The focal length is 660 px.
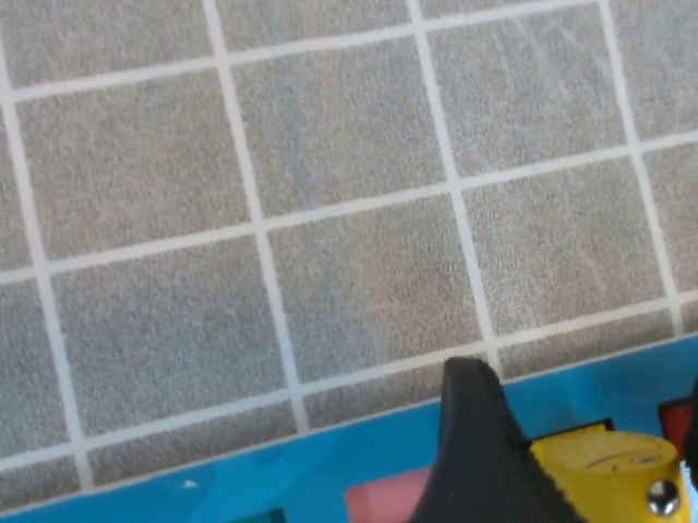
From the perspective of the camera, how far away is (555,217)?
172 mm

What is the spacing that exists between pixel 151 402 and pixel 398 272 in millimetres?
67

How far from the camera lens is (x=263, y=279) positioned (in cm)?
16.1

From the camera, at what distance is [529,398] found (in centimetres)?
15.6

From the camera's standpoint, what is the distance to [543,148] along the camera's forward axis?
174 mm

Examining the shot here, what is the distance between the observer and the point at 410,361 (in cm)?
16.5

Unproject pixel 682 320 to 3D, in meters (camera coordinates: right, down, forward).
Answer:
(0.084, 0.014, 0.171)

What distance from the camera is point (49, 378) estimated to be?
0.505 ft

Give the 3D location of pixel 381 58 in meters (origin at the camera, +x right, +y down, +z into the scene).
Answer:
(0.008, -0.055, 0.175)

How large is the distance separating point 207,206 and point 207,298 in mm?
23

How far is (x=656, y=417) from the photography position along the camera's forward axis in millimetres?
159

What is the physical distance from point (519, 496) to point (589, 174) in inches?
4.91

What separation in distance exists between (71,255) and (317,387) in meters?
0.067

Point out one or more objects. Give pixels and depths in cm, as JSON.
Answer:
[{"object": "board", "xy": [361, 458], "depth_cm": 15.0}]

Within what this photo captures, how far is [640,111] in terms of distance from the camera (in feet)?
0.580
